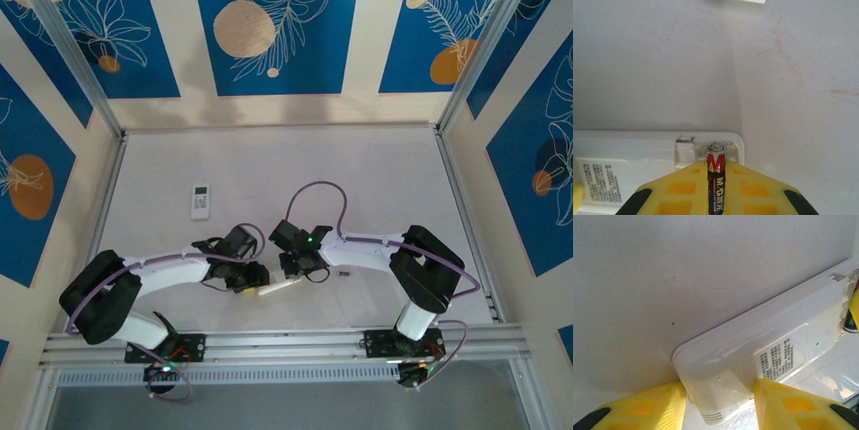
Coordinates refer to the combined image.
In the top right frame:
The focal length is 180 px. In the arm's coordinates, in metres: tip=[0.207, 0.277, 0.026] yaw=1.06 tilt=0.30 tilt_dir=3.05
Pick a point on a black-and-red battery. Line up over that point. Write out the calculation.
Black-and-red battery: pixel (716, 188)
Going straight down, the gripper lands at: (717, 170)
Error right in the picture: about 0.001 m
Error up in the picture: about -0.003 m
Picture right, in the arm's axes = (cos(yaw), sin(yaw)) = (cos(1.06), sin(1.06)) = (0.489, 0.872)
Picture up, in the arm's axes = (-sin(yaw), cos(yaw)) = (-0.872, 0.489)
Move = error right * picture right + error up * picture up = 0.001 * (0.489, 0.872) + (-0.003) * (-0.872, 0.489) = (0.003, -0.001) m
Target = tip + move = (0.207, 0.277) + (0.003, -0.001) = (0.210, 0.276) m
Length of the move = sqrt(0.003^2 + (-0.001)^2) = 0.003 m
Lined up before the move (within 0.02 m)? 0.003 < 0.02, so yes
